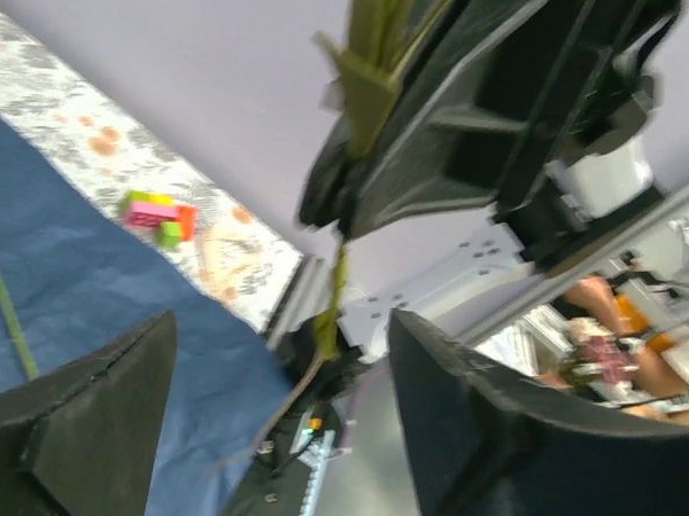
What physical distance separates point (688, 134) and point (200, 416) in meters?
0.700

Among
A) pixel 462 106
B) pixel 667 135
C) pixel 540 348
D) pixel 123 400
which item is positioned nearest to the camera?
pixel 123 400

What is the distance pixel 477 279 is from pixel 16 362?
44.5 centimetres

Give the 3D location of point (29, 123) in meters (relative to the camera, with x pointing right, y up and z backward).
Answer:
(-0.428, 0.184, -0.624)

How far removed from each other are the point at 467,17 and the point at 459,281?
410 millimetres

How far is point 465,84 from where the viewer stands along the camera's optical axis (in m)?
0.125

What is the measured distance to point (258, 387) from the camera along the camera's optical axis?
0.556 meters

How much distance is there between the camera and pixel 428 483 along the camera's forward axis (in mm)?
109

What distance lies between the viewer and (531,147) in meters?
0.149

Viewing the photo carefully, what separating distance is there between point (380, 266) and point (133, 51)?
1.766 feet

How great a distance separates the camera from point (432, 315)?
1.719 feet

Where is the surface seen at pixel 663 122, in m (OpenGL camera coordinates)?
(0.408, 0.176, -0.680)

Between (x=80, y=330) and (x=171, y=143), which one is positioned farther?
(x=171, y=143)

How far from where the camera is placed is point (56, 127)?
0.653m

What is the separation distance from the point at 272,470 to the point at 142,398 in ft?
1.559

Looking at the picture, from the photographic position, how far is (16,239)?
502mm

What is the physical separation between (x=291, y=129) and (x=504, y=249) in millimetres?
412

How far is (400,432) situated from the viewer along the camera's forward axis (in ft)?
2.385

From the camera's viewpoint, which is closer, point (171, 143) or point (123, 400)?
point (123, 400)

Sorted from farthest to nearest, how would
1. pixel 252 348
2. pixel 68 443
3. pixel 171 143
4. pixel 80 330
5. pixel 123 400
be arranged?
pixel 171 143, pixel 252 348, pixel 80 330, pixel 123 400, pixel 68 443

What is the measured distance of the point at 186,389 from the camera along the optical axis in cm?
51.6

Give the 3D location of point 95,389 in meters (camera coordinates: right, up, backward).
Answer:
(-0.044, -0.023, -0.082)

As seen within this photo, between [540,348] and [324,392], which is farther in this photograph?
[540,348]
